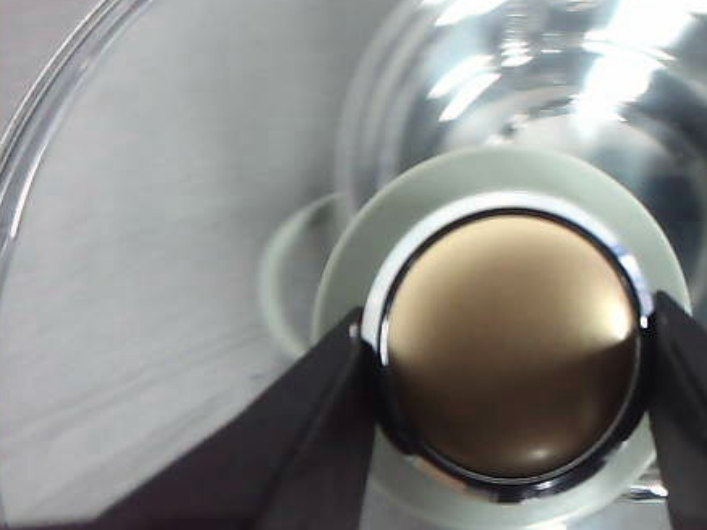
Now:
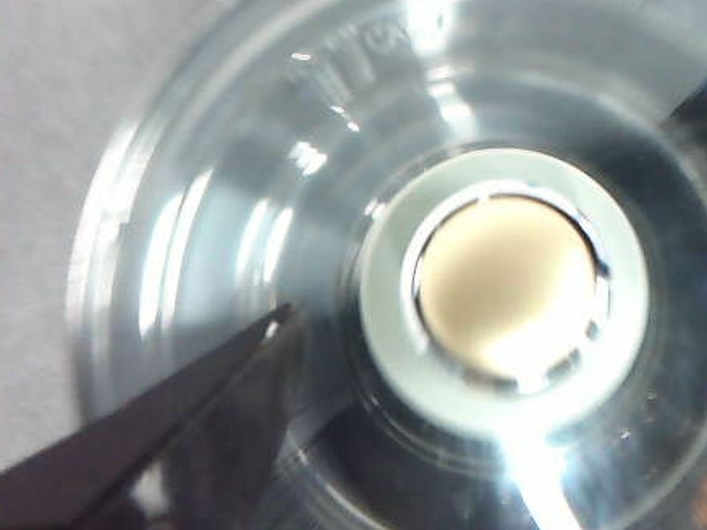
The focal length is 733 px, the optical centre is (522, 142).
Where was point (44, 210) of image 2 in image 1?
[238, 93]
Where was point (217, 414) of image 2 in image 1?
on the gripper
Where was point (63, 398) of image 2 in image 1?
[224, 238]
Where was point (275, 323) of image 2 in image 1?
on the gripper
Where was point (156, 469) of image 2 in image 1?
on the gripper
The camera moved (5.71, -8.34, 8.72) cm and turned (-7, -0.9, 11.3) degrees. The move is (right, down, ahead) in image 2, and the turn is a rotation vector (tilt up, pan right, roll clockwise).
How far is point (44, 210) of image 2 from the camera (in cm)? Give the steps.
Same point in image 1: (238, 93)
Lens distortion: small
Without the rotation = (238, 93) rotated by (7, 0.9, -11.3) degrees = (235, 59)
Parallax in x = 235 - 44 = 191 px
Pixels from centre = 235 - 522 = -287 px
Depth = (focal length × move right - pixels from centre × move ahead) / parallax = (733 × 5.71 - (-287) × 8.72) / 191 = (4185.43 - (-2502.64)) / 191 = 6688.07 / 191 = 35.0 cm
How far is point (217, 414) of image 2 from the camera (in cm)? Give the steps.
Same point in image 1: it moves with the camera, so can't triangulate
Depth by eye ≈ 9.3 cm
